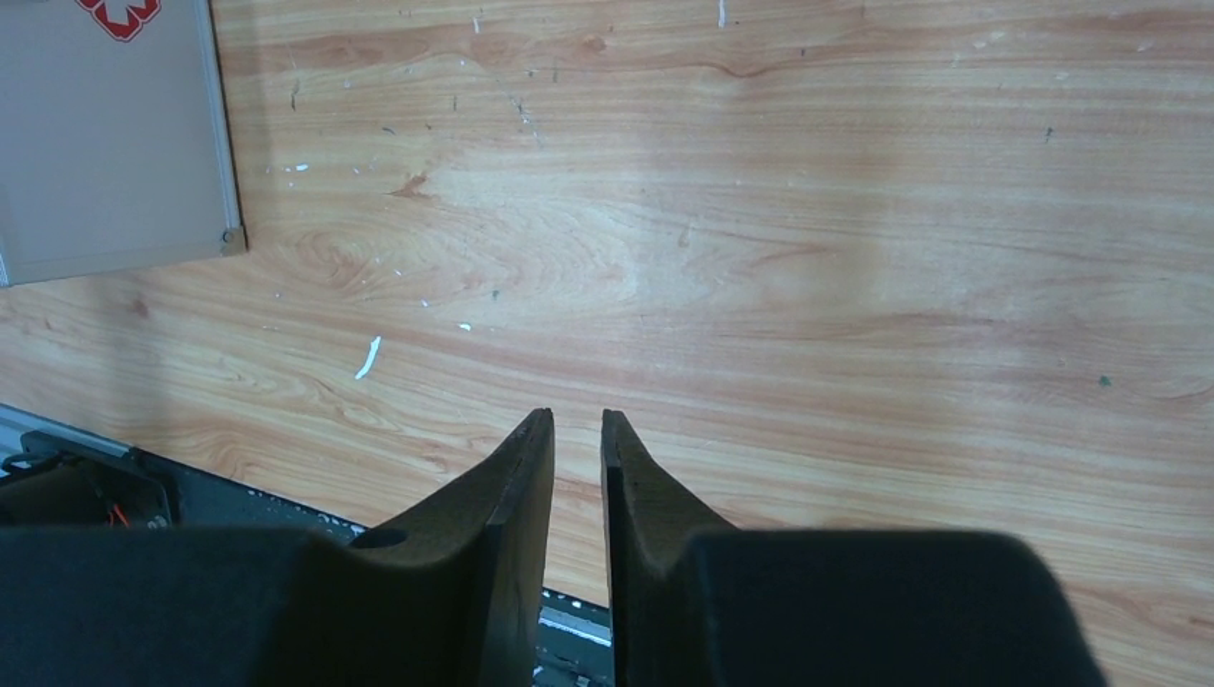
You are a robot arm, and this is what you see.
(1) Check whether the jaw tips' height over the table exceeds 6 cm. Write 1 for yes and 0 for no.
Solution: 1.
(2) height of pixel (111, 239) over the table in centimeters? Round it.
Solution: About 6 cm.
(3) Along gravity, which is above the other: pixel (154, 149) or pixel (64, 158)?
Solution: Pixel (64, 158).
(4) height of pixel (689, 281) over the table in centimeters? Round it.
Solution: About 0 cm.
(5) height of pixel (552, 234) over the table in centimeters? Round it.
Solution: About 0 cm.
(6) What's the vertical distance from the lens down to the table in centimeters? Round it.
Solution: About 24 cm.
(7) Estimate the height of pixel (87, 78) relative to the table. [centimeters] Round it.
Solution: About 5 cm.
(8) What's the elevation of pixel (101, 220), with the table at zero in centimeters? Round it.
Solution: About 6 cm.
